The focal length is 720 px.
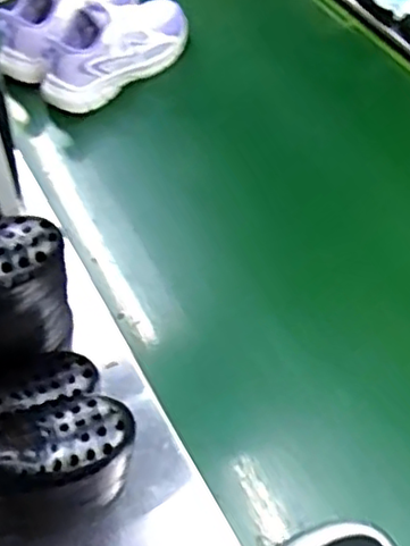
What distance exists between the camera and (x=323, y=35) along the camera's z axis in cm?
113.9

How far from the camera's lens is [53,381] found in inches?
26.05

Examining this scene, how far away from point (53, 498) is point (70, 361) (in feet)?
0.46

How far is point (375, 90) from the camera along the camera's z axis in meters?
1.05

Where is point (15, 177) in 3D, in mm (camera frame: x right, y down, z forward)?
(-229, -116, 863)

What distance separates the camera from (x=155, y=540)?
0.64m

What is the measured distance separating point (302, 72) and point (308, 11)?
0.13m

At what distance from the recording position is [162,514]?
0.65m

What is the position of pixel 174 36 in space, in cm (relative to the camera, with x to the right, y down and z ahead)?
(-4.6, -35.1, 105.3)

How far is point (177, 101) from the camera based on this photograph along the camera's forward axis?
1028 mm

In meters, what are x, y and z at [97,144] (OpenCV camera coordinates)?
(-0.152, -0.182, 1.007)

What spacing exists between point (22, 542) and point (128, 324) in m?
0.25

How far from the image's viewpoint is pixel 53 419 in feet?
1.86

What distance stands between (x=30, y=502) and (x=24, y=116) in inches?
27.37

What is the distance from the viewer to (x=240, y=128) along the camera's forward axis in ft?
3.40

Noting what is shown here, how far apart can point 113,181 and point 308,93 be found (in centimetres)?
32.2

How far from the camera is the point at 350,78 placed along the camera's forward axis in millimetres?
1075

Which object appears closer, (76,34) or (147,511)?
(147,511)

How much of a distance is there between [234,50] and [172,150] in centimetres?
22.2
